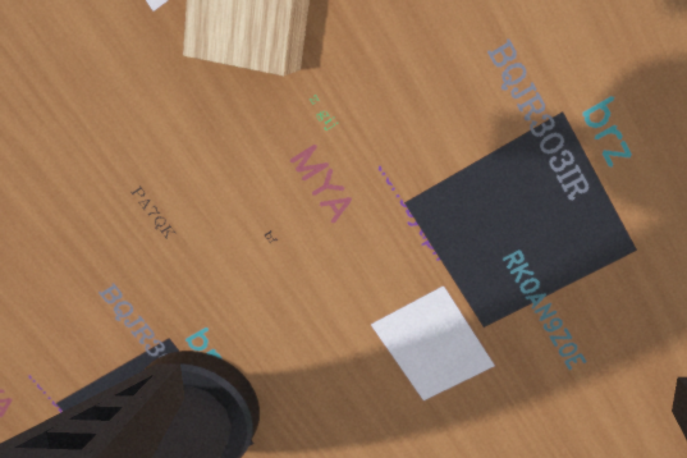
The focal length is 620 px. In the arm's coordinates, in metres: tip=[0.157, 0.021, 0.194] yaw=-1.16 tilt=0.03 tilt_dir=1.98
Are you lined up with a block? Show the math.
Block: pixel (247, 33)
Going straight down, the gripper lands at: (442, 143)
Offset right in the image ~ -0.100 m
Offset up in the image ~ 0.062 m
Image right, in the arm's axes = (cos(yaw), sin(yaw)) = (cos(-1.16), sin(-1.16)) = (0.399, -0.917)
Image up, in the arm's axes = (-sin(yaw), cos(yaw)) = (0.917, 0.399)
Move = offset right * image right + offset up * image up = -0.100 * (0.399, -0.917) + 0.062 * (0.917, 0.399) = (0.017, 0.116) m
Target = tip + move = (0.157, 0.021) + (0.017, 0.116) = (0.174, 0.137) m
Length of the move = sqrt(0.017**2 + 0.116**2) = 0.117 m
Lined up (within 0.02 m)? 0.117 >= 0.02, so no
